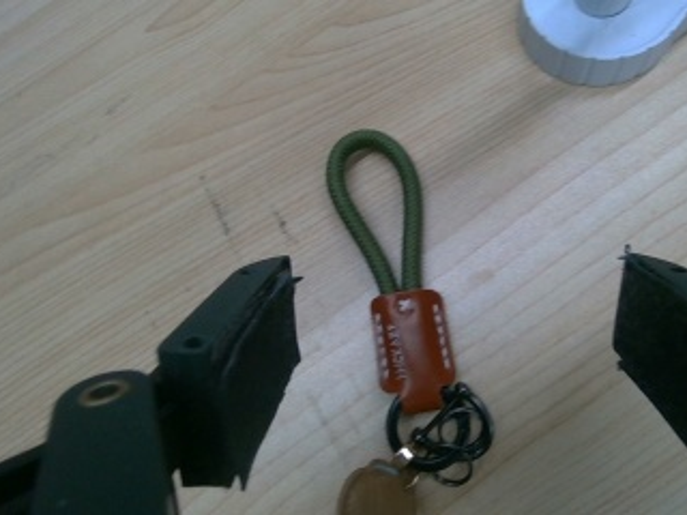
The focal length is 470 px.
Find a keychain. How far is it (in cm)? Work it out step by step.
Location: (441, 449)
Edge pixels: (405, 151), (415, 484)
Size in the image = sqrt((415 - 405)^2 + (484 - 151)^2) = 333 px
Actual size ≈ 11.6 cm
Distance from the camera = focal length * actual size / size in the image = 470 * 11.6 / 333 = 16.4 cm
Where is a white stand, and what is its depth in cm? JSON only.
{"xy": [595, 41], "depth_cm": 16.4}
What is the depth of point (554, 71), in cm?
17.5
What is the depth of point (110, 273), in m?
0.186
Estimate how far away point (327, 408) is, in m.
0.163
